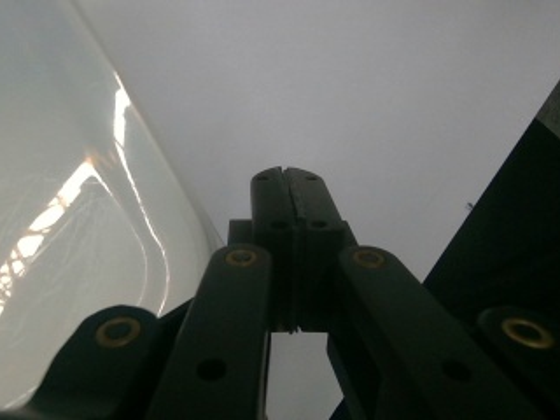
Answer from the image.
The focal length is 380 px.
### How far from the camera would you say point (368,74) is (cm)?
16.5 centimetres

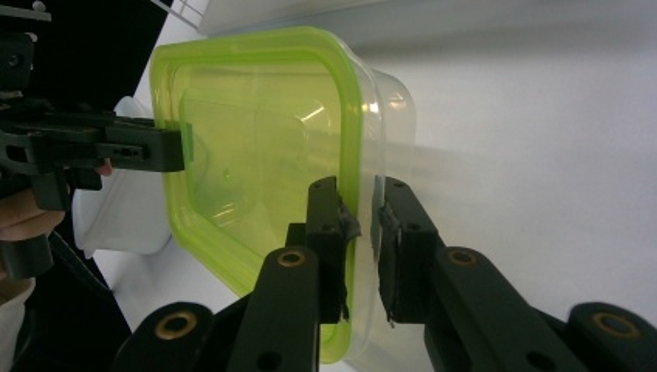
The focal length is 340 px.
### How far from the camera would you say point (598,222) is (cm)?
11.2 centimetres

